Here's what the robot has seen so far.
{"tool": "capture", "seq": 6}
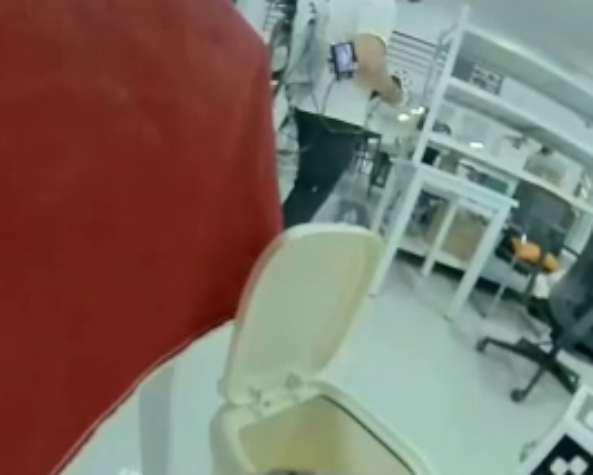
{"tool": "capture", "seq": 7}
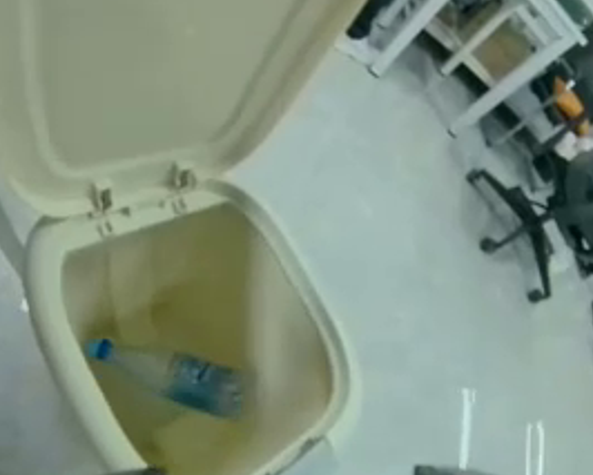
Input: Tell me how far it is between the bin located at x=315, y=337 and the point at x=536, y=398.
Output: 1.36 m
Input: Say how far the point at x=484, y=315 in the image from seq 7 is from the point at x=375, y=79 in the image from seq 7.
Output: 1.13 m
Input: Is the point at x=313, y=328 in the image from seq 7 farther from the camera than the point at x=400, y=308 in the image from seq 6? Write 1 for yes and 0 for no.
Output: 0
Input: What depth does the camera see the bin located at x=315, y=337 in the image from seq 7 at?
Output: 0.29 m
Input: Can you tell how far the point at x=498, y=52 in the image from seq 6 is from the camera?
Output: 2.31 m
